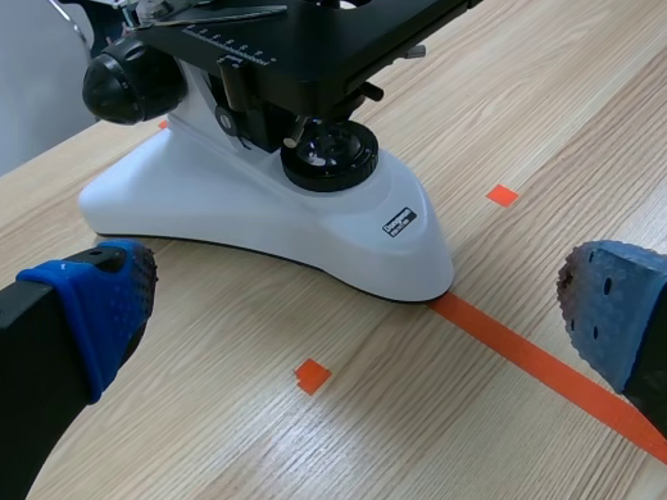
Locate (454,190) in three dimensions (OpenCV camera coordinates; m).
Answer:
(0.100, -0.049, 0.424)

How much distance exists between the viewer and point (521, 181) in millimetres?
424

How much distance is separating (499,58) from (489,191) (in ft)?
0.703

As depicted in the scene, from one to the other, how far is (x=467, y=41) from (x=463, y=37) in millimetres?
11

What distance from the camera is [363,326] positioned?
1.126 ft

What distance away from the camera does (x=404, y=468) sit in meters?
0.279

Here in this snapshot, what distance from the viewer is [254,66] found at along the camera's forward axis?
0.222 m

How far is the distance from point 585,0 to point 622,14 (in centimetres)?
5.2

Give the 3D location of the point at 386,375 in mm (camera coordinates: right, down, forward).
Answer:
(33, 79, 318)

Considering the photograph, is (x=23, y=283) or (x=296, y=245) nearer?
(x=23, y=283)

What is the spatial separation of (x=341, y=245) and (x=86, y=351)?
23.9 cm

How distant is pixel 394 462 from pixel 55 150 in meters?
0.461

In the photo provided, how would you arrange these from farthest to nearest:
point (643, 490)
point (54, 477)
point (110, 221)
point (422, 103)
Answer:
1. point (422, 103)
2. point (110, 221)
3. point (54, 477)
4. point (643, 490)

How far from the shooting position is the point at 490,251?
14.82 inches

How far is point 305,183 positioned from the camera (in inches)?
12.76

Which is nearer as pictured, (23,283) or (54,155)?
(23,283)

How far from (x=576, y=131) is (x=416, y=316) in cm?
25.0

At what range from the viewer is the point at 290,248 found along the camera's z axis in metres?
0.353

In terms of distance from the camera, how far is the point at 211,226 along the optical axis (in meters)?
0.368

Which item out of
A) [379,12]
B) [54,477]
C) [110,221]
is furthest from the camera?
[110,221]

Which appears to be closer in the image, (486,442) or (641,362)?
(641,362)

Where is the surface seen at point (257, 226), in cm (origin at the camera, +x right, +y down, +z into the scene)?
(-5.4, -1.6, 35.4)

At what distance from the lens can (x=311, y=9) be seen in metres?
0.247
